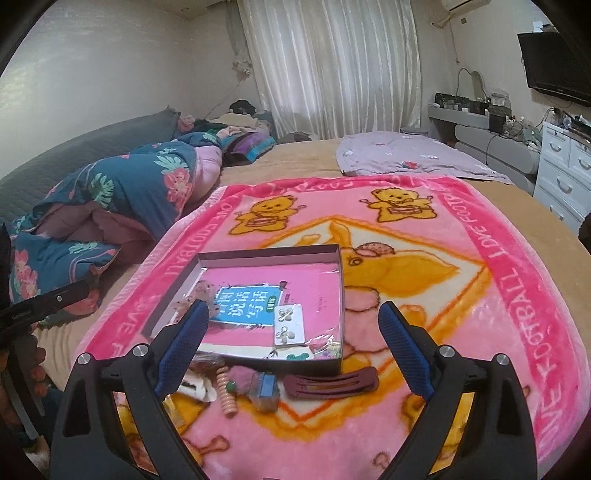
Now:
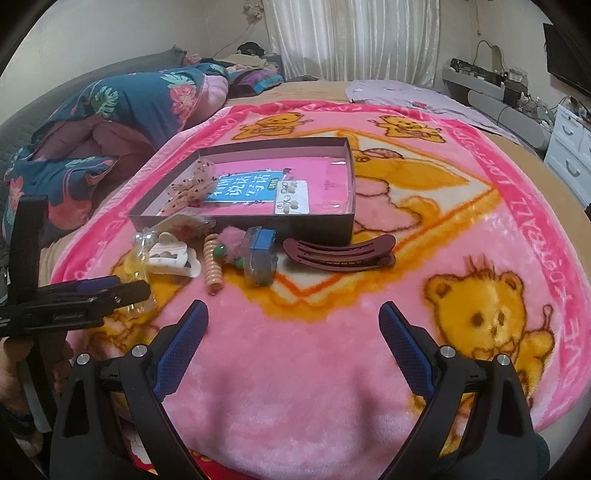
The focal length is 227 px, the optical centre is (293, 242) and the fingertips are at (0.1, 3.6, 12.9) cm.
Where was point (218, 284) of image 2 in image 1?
[233, 412]
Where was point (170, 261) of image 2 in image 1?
[190, 392]
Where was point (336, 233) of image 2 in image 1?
[327, 368]
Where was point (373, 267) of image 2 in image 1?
[359, 393]
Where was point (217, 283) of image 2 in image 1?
[232, 412]
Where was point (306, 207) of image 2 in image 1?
[302, 336]
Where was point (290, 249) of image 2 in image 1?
[289, 386]
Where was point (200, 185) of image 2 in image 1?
[203, 305]
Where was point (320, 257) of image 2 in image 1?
[314, 389]
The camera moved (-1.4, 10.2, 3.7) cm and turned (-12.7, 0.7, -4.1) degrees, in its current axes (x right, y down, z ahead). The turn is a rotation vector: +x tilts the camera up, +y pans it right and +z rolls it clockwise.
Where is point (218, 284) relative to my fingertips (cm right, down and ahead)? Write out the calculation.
Same point in image 1: (233, 412)
Lens distortion: too large to triangulate
Depth: about 19.8 cm
Right of the camera: about -6.9 cm
Down from the camera: about 3.8 cm
Offset = (right, down, depth) - fingertips = (-6.9, 3.8, 19.8) - (0.1, 3.6, 12.9) = (-7.0, 0.2, 6.9) cm
If I closed now, would that point be between the fingertips? no
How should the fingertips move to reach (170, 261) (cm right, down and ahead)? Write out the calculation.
Same point in image 1: (190, 392)
Lens distortion: too large to triangulate
Depth: about 20.3 cm
Right of the camera: about -12.3 cm
Down from the camera: about 1.9 cm
Offset = (right, down, depth) - fingertips = (-12.3, 1.9, 20.3) - (0.1, 3.6, 12.9) = (-12.4, -1.7, 7.4) cm
If I closed now, would that point be between the fingertips? no
